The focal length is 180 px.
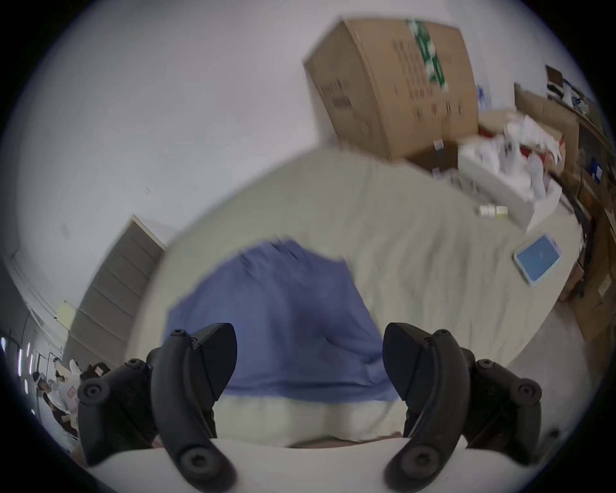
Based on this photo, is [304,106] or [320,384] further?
[304,106]

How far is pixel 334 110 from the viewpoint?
2.512 feet

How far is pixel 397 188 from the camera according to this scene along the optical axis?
0.449 meters

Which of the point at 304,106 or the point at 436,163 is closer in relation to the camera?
the point at 436,163

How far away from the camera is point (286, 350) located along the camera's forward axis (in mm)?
293

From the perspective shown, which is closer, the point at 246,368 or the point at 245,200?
the point at 246,368

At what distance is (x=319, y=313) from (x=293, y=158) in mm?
926

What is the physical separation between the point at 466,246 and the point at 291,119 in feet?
3.370

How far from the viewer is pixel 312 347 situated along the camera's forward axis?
282 millimetres

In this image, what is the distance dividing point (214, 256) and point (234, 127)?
29.27 inches

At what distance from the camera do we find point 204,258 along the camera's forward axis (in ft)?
2.161

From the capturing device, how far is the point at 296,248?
0.440 meters

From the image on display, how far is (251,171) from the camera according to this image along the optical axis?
3.373 ft

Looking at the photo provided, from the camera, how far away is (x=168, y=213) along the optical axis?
1.056 meters

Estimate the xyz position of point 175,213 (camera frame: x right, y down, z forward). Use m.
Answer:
(-0.951, -0.236, 1.072)

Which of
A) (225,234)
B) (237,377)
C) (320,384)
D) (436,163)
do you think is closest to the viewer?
(320,384)

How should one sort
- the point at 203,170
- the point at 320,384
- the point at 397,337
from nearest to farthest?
the point at 397,337, the point at 320,384, the point at 203,170

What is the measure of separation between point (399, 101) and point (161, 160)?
4.194ft

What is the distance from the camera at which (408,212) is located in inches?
15.05

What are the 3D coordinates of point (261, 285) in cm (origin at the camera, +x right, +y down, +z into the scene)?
(-11.1, 9.3, 42.6)

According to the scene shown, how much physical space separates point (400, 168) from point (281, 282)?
0.496 m

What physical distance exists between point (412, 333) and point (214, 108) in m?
1.185

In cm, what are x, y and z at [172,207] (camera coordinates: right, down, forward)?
(-95.0, -27.9, 103.4)
